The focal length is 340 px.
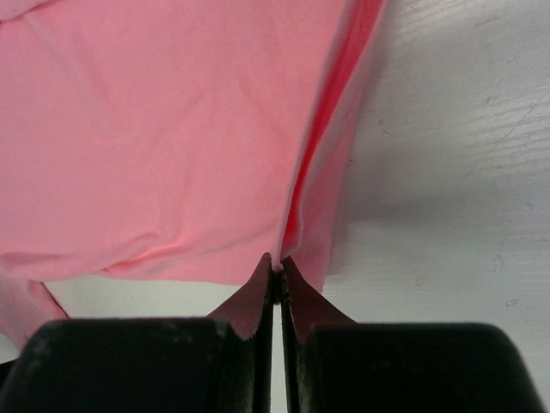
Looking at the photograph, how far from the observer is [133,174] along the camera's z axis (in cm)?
21.0

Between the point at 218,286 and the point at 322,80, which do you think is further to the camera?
the point at 218,286

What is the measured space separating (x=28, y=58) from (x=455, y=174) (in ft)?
0.812

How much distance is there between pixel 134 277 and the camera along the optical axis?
25.3 cm

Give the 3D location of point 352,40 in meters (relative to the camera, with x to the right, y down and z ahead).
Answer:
(0.028, -0.066, 0.131)

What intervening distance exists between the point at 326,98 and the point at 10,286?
0.395 metres

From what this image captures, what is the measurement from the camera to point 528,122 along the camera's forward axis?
119 mm

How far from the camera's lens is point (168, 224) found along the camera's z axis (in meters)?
0.217

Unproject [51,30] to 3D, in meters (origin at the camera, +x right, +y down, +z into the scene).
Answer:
(-0.129, -0.101, 0.187)

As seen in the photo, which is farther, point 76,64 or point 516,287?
point 76,64

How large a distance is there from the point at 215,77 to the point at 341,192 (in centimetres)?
8.1

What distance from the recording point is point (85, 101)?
200 millimetres

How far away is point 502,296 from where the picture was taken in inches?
5.91

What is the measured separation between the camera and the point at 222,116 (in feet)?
0.550

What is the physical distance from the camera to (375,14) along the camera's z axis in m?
0.123

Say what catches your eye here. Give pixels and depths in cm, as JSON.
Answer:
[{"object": "pink cloth", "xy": [172, 130], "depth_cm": 18.3}]

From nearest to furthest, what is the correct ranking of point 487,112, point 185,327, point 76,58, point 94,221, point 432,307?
1. point 185,327
2. point 487,112
3. point 432,307
4. point 76,58
5. point 94,221

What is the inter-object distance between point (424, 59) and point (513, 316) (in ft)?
0.392
